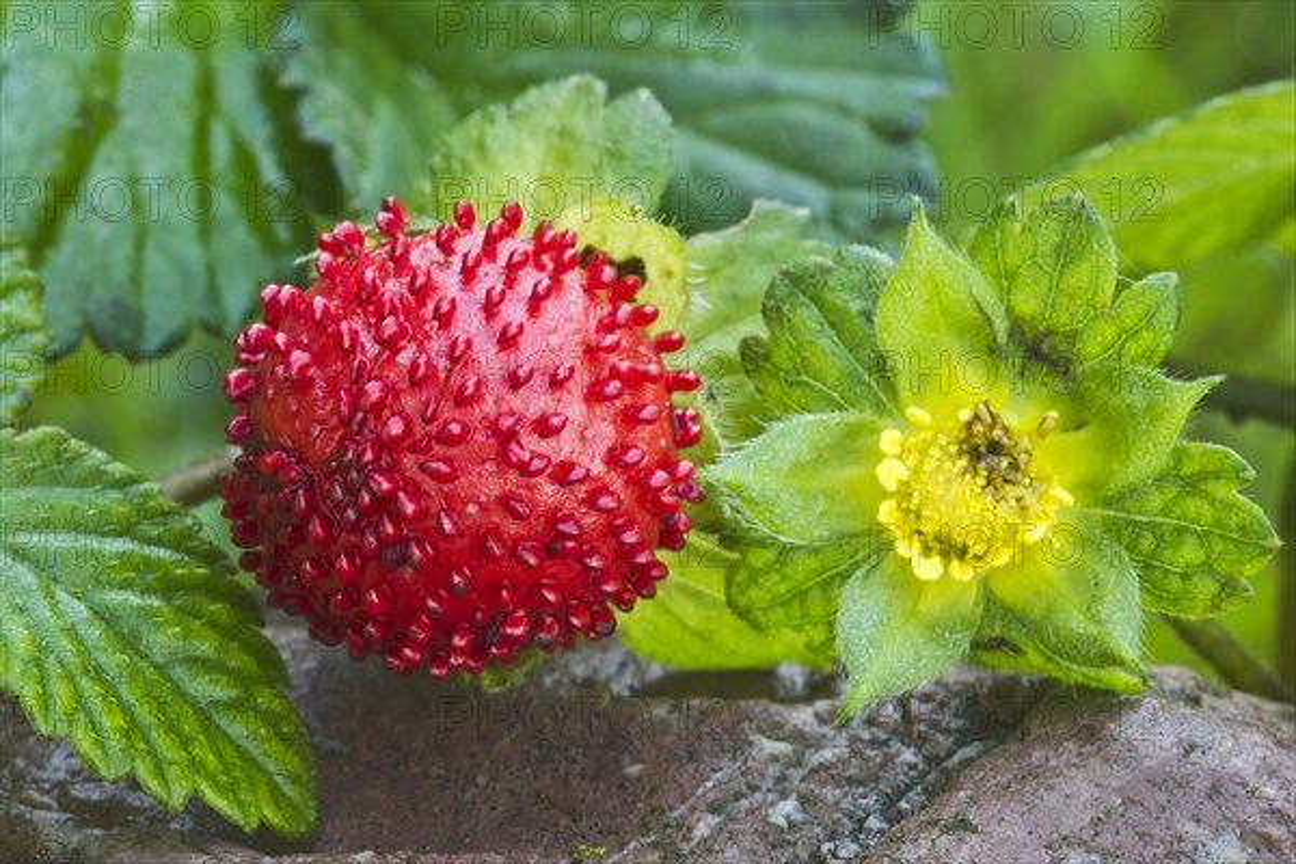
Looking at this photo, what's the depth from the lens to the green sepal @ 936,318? Around 8 centimeters.
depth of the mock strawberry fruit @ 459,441 Roughly 7 centimeters from the viewpoint.
